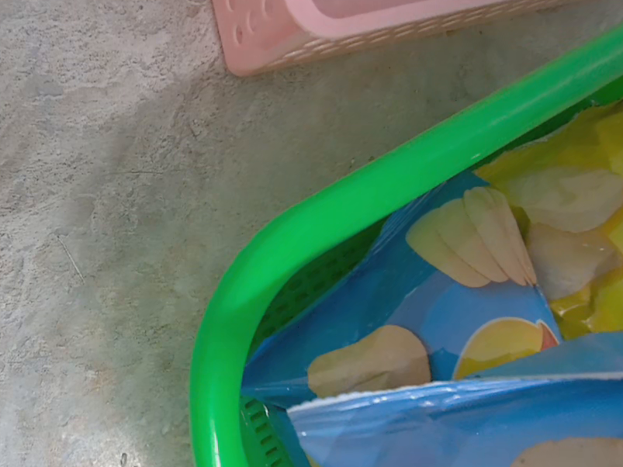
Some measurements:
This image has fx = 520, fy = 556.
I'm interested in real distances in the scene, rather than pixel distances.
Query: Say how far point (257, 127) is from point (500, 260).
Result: approx. 117 mm
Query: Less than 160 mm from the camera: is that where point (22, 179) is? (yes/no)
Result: no
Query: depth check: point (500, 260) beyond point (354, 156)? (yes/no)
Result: no
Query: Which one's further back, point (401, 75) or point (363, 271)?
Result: point (401, 75)
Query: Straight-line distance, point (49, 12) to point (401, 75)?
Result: approx. 188 mm
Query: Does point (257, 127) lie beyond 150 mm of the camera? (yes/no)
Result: yes
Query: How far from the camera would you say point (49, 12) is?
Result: approx. 212 mm
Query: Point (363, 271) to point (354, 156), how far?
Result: approx. 82 mm
